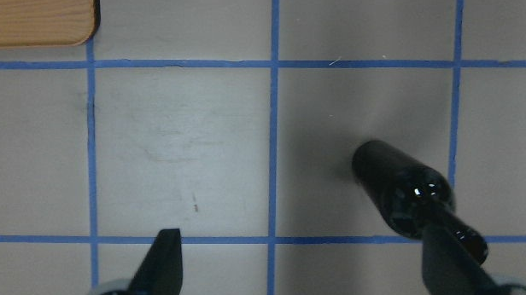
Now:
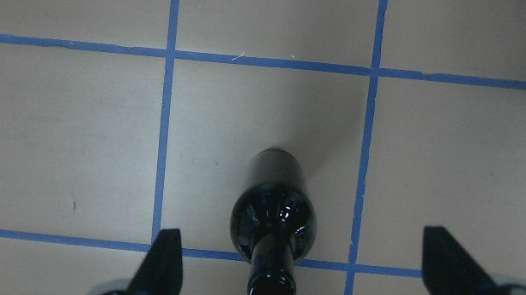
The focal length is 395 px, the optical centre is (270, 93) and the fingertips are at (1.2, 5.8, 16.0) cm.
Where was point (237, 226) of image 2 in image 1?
[389, 206]
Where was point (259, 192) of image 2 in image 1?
[399, 177]
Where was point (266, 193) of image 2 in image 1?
[406, 176]
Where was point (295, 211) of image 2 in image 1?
[438, 186]
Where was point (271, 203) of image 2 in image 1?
[416, 183]
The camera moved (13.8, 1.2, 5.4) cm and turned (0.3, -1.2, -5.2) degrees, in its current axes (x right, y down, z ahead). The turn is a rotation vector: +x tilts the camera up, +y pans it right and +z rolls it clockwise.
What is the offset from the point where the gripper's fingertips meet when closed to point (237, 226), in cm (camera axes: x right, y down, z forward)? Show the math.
Match in image 1: (389, 206)
Lens distortion: small
With the camera's turn undone = (389, 206) rotated by (-0.3, 1.2, 5.2) degrees = (387, 220)
Parallax in x = 387 - 237 = 150 px
Pixels from centre = 387 - 270 = 117 px
Depth = (focal length * move right - pixels from centre * move ahead) / parallax = (395 * 13.8 - 117 * 5.4) / 150 = (5451 - 631.8) / 150 = 4819.2 / 150 = 32.1 cm
Right of the camera = (x - centre x) * depth / focal length = (237 - 270) * 32.1 / 395 = -2.7 cm
Down from the camera = (y - centre y) * depth / focal length = (226 - 93) * 32.1 / 395 = 10.8 cm
Offset = (right, down, depth) - fingertips = (-2.7, 10.8, 32.1) - (1.2, 5.8, 16.0) = (-3.9, 5.0, 16.1) cm
Between the fingers? no
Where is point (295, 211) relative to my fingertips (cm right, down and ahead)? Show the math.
Match in image 1: (438, 186)
Lens distortion: small
With the camera's turn undone = (438, 186) rotated by (-0.3, 1.2, 5.2) degrees = (439, 204)
Parallax in x = 439 - 295 = 144 px
Pixels from centre = 439 - 270 = 169 px
Depth = (focal length * move right - pixels from centre * move ahead) / parallax = (395 * 13.8 - 169 * 5.4) / 144 = (5451 - 912.6) / 144 = 4538.4 / 144 = 31.5 cm
Right of the camera = (x - centre x) * depth / focal length = (295 - 270) * 31.5 / 395 = 2.0 cm
Down from the camera = (y - centre y) * depth / focal length = (211 - 93) * 31.5 / 395 = 9.4 cm
Offset = (right, down, depth) - fingertips = (2.0, 9.4, 31.5) - (1.2, 5.8, 16.0) = (0.8, 3.6, 15.5) cm
Between the fingers? no
